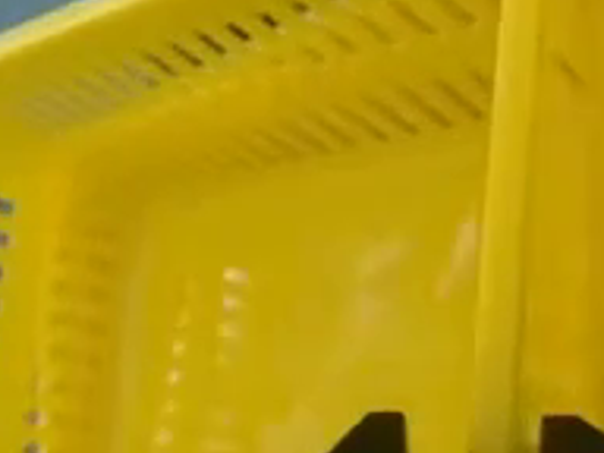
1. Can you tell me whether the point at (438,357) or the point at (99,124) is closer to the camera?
Measured from the camera, the closer of the point at (438,357) and the point at (99,124) is the point at (438,357).
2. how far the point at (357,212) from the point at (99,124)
The direct distance between the point at (357,212) and the point at (99,124) works out to 51 mm.
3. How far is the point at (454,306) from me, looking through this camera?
From where the picture was taken, the point at (454,306) is about 166 mm away.
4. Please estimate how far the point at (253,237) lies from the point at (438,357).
The distance from the point at (253,237) to the point at (438,357) is 50 mm.
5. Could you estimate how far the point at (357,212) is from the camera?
Judging by eye, the point at (357,212) is 184 mm from the camera.
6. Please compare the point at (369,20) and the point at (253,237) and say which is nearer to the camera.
Of the two, the point at (369,20) and the point at (253,237), the one nearest the camera is the point at (369,20).
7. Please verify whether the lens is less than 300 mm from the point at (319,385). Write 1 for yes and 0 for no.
1
